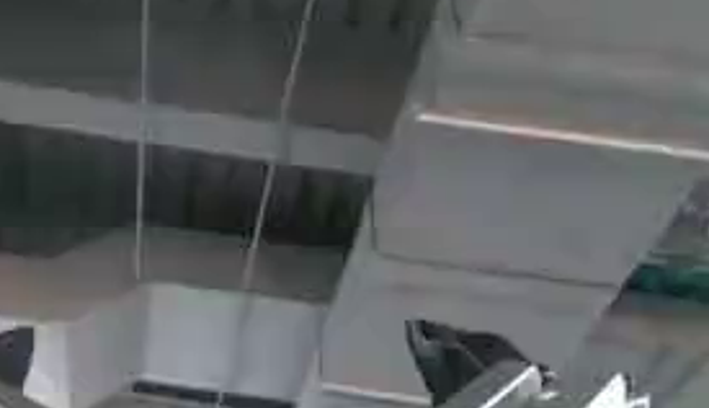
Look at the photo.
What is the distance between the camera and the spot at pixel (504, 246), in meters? I'd estimate 2.116 m.
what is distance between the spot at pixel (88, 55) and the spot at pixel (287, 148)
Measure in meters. Roughly 0.637 m.
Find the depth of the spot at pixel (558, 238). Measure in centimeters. 208.7 cm.
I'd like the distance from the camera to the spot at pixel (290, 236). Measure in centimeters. Somewhere near 314.2 cm.
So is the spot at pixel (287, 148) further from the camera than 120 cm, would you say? yep
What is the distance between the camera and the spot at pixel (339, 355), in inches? Roughly 98.8 in.
